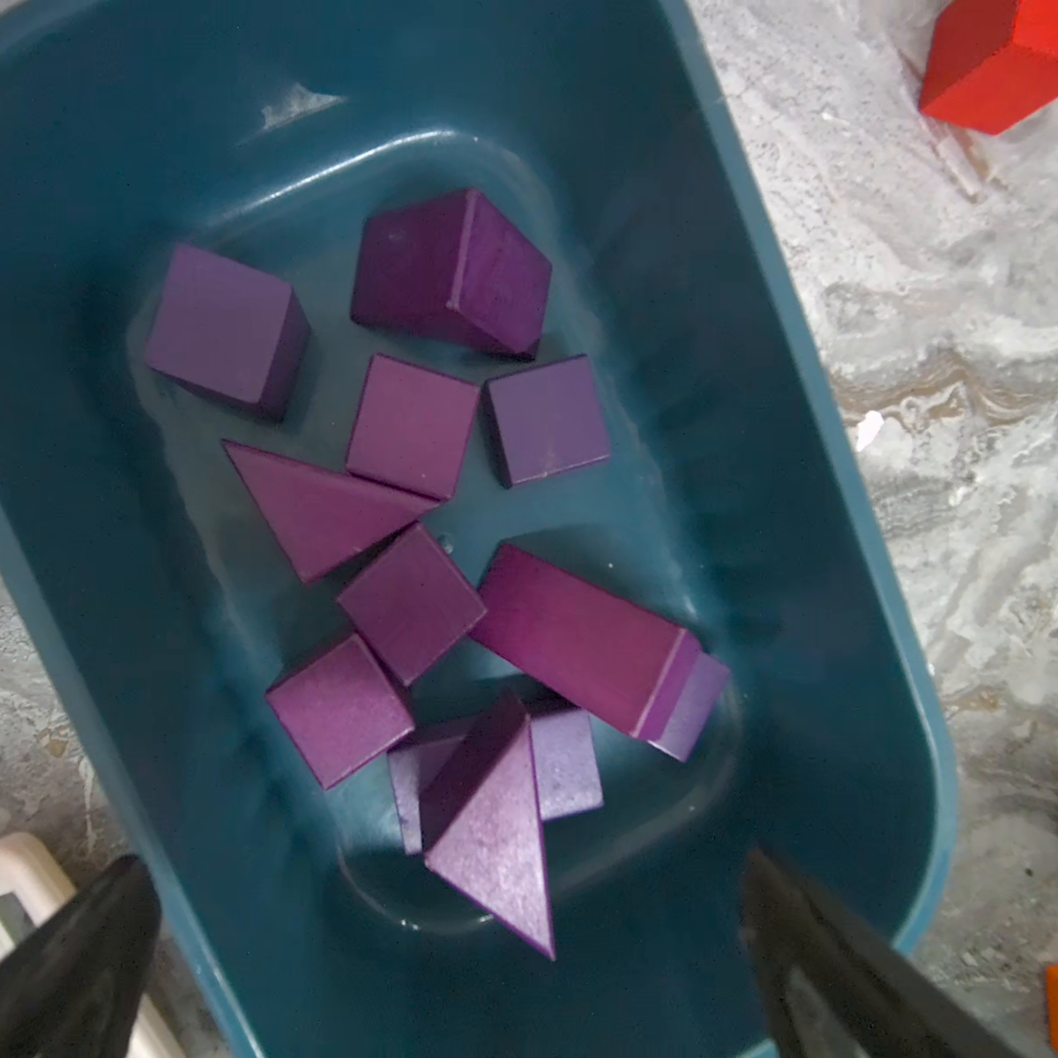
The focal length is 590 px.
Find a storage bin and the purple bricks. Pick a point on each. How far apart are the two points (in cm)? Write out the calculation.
Storage bin: pixel (29, 365), depth ~ 13.4 cm
Purple bricks: pixel (224, 342), depth ~ 14.4 cm
Gap in the image plane ~ 4.1 cm
Depth gap = 14.4 - 13.4 = 1.0 cm
Total distance = sqrt(gap in the image plane**2 + depth gap**2) = sqrt(4.1**2 + 1.0**2) = 4.2 cm
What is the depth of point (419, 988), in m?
0.168
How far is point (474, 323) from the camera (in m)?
0.156
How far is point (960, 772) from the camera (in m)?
0.199
